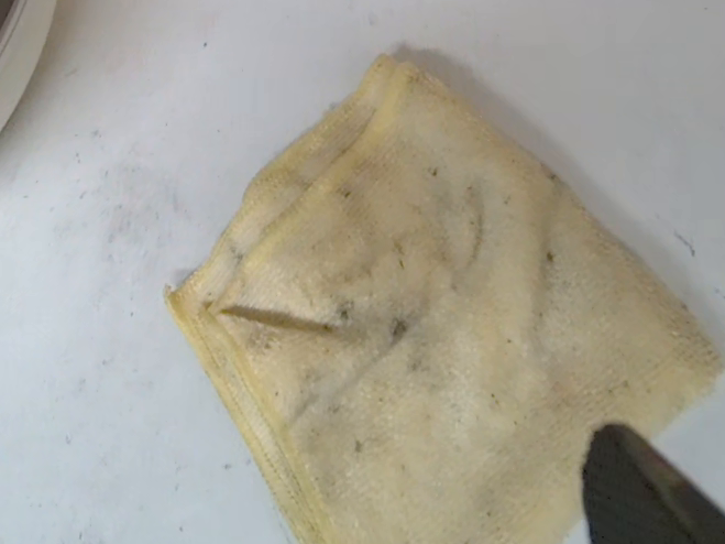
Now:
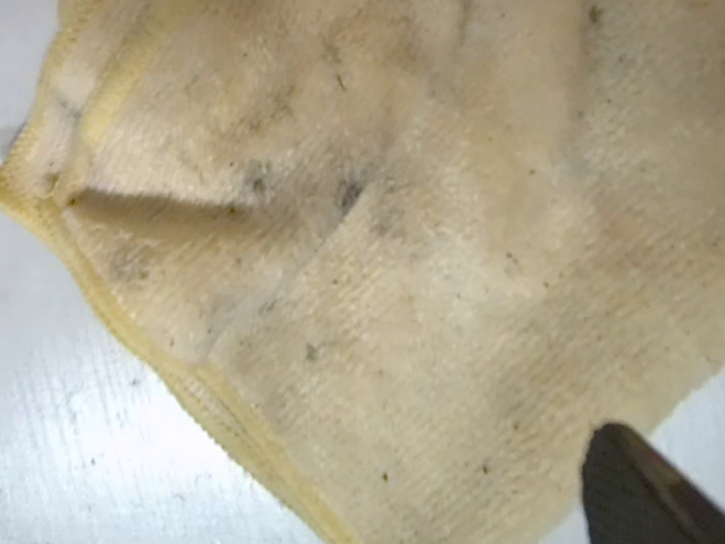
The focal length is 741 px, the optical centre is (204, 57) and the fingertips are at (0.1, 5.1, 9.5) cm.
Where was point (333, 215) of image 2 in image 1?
[387, 339]
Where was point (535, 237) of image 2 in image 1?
[510, 388]
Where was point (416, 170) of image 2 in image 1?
[440, 333]
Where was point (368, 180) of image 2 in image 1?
[410, 324]
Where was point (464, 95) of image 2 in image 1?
[472, 289]
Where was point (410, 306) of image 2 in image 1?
[427, 423]
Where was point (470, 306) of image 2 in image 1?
[466, 430]
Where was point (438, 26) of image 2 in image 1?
[461, 244]
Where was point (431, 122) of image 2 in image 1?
[452, 305]
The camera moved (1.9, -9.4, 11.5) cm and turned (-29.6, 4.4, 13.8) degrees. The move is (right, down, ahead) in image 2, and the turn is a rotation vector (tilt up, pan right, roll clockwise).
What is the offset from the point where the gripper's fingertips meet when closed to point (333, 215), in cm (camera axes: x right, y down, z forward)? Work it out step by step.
In image 1: (387, 339)
Lens distortion: small
Corrected for the turn = (387, 339) rotated by (29.6, -4.4, -13.8) degrees = (334, -97)
Parallax in y = -97 - 215 = -312 px
Pixels from centre = -97 - 57 = -154 px
Depth = (focal length × move down - pixels from centre × move ahead) / parallax = (741 × (-9.4) - (-154) × 11.5) / (-312) = (-6965.4 - (-1771)) / (-312) = -5194.4 / (-312) = 16.6 cm
Right of the camera ≈ 2.9 cm
Down from the camera ≈ 3.3 cm
From the fingertips = (right, down, depth) - fingertips = (2.9, 3.3, 16.6) - (0.1, 5.1, 9.5) = (2.8, -1.8, 7.1) cm
Between the fingers? no
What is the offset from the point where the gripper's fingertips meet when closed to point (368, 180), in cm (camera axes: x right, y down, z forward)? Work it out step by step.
In image 1: (410, 324)
Lens distortion: small
Corrected for the turn = (410, 324) rotated by (29.6, -4.4, -13.8) degrees = (353, -116)
Parallax in y = -116 - 180 = -296 px
Pixels from centre = -116 - 57 = -173 px
Depth = (focal length × move down - pixels from centre × move ahead) / parallax = (741 × (-9.4) - (-173) × 11.5) / (-296) = (-6965.4 - (-1989.5)) / (-296) = -4975.9 / (-296) = 16.8 cm
Right of the camera ≈ 3.7 cm
Down from the camera ≈ 2.6 cm
From the fingertips = (right, down, depth) - fingertips = (3.7, 2.6, 16.8) - (0.1, 5.1, 9.5) = (3.6, -2.5, 7.3) cm
Between the fingers? no
